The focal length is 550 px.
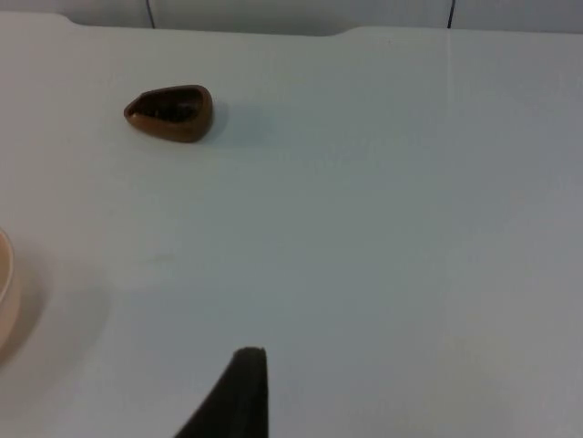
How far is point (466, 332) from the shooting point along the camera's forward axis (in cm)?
43.1

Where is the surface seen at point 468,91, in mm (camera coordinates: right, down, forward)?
(200, -161, 629)

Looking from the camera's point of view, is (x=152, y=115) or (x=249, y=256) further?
(x=152, y=115)

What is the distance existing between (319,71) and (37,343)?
1.407ft

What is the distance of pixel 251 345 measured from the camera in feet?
1.416

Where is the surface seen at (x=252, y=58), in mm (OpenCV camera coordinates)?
(-46, -217, 688)

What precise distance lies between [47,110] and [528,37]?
581 mm

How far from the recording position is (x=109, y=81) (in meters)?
0.668

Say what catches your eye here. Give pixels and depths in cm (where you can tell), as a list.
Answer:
- bowl [6, 301]
- cup [171, 111]: 60.1 cm

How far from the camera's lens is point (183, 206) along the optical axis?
1.741 ft

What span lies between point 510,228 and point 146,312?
0.324m

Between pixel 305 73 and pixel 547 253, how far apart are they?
1.130ft

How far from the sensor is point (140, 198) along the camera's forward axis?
540 mm

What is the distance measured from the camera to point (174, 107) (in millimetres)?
602

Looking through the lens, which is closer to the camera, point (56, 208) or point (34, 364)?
point (34, 364)

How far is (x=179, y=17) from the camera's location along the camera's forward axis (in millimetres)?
750

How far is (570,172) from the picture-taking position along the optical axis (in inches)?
21.24
